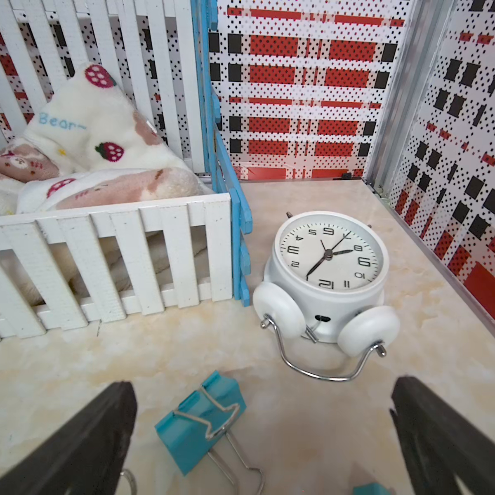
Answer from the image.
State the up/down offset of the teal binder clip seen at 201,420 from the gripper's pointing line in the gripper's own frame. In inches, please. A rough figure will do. down: 3 inches
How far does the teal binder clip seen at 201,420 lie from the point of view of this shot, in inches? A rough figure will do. approx. 7 inches
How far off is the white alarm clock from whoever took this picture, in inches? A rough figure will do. approx. 8 inches
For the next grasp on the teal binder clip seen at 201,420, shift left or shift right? left
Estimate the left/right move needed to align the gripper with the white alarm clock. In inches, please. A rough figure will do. right: 2 inches
